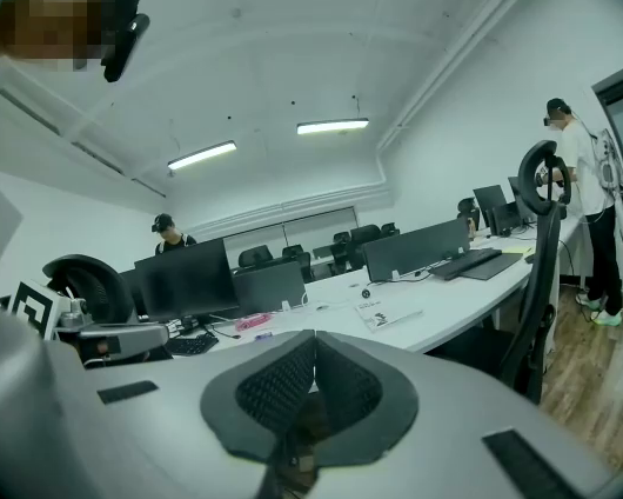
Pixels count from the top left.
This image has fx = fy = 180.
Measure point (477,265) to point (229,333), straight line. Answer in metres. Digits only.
1.24
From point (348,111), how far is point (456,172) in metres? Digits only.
2.22
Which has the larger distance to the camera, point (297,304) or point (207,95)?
point (207,95)
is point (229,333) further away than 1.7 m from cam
No
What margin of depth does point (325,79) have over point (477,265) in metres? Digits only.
1.36
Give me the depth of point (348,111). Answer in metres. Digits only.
2.78
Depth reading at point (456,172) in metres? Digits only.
2.08
